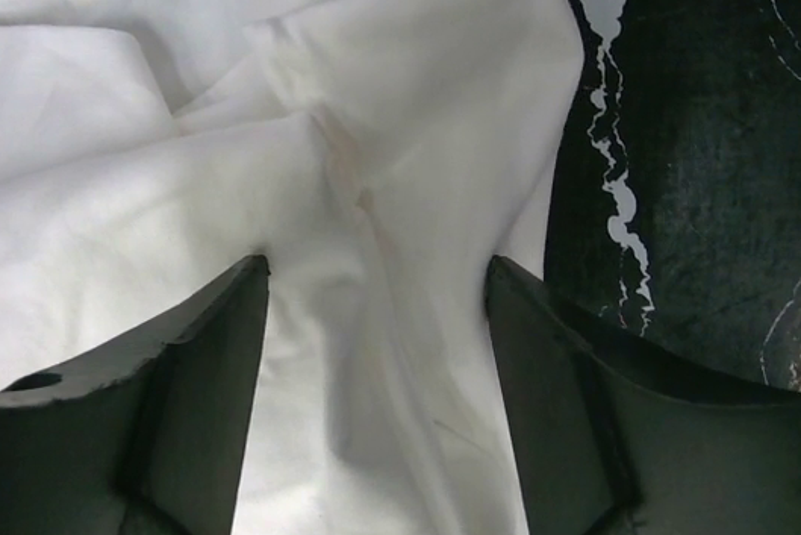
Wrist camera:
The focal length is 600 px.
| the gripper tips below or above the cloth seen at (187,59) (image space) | below |
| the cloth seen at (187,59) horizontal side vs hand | left |
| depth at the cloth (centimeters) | 16 |
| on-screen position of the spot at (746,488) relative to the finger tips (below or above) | below |
